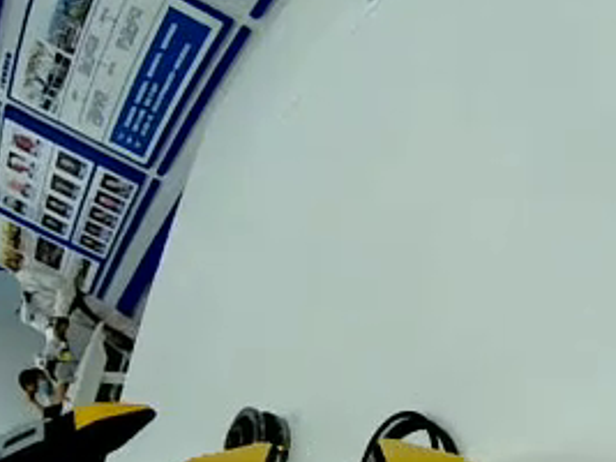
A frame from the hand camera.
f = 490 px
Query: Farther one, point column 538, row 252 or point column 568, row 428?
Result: Point column 538, row 252
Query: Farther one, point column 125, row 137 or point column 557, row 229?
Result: Point column 125, row 137
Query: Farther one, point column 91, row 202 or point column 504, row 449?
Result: Point column 91, row 202
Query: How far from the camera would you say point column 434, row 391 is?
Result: About 6.3 inches
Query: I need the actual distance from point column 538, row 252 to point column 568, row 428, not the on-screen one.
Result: About 2.3 inches
